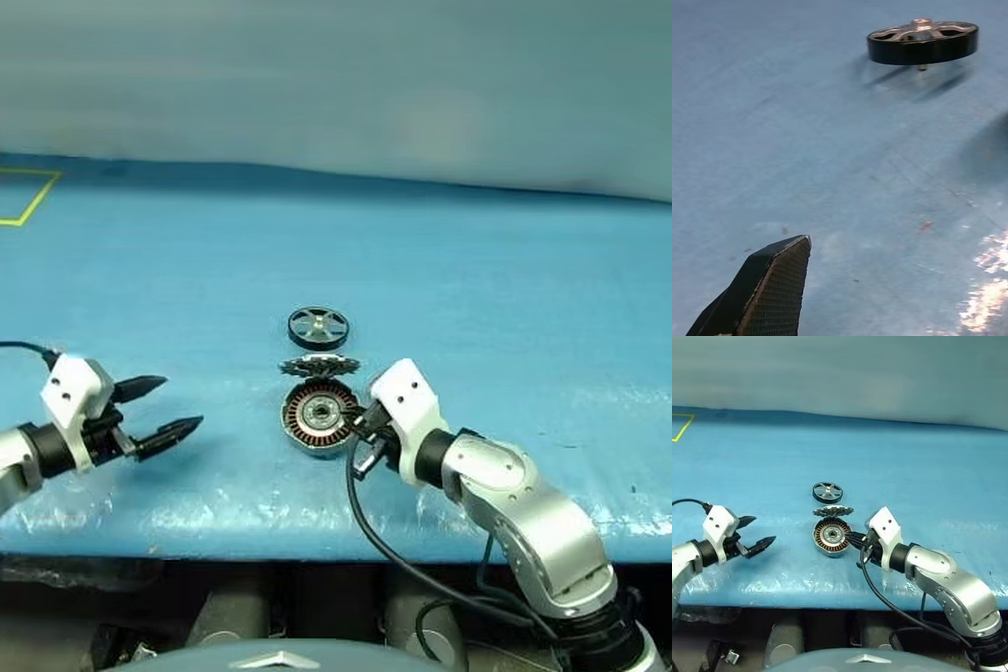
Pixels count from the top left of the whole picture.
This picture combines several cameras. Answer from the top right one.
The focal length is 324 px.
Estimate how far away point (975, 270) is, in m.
0.151
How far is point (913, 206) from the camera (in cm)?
17.5
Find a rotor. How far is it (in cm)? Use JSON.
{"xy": [923, 41], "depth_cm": 21.6}
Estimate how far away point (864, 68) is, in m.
0.261
